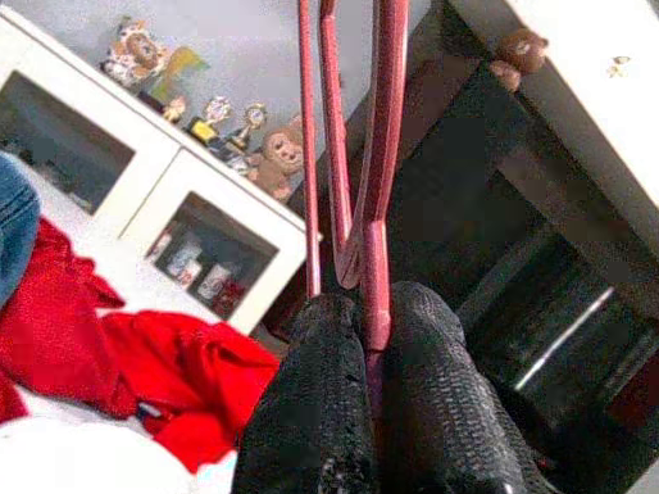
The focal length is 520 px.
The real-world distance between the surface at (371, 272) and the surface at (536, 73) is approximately 153 cm.
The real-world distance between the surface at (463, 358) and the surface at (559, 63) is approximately 150 cm.
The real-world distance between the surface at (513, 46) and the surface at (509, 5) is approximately 11 cm.
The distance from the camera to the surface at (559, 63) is 137 cm.
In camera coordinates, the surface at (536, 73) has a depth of 143 cm.
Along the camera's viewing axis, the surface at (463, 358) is 7 cm out.
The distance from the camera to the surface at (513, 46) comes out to 127 cm.
